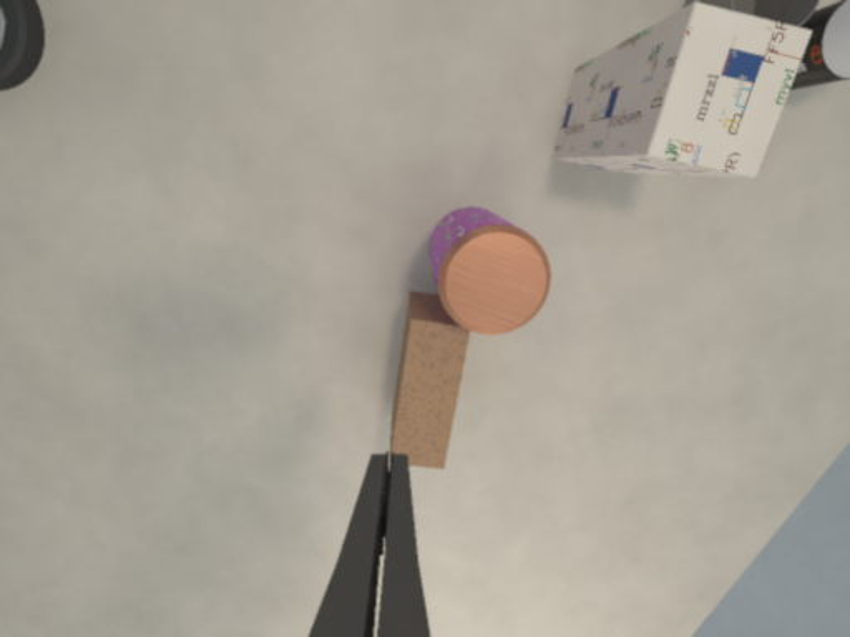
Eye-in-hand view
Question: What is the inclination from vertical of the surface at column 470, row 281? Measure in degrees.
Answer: 90 degrees

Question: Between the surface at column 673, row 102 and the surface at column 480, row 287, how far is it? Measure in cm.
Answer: 12.8 centimeters

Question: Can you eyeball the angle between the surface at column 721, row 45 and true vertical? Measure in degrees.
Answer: 90 degrees

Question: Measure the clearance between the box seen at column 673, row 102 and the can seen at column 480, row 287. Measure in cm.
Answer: 6.0 centimeters

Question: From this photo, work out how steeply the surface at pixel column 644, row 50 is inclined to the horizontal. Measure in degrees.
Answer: 90 degrees

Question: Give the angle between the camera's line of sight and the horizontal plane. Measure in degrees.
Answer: 72 degrees

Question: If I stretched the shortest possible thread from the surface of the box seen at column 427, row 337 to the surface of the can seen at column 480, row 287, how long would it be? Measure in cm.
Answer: 1.0 centimeters

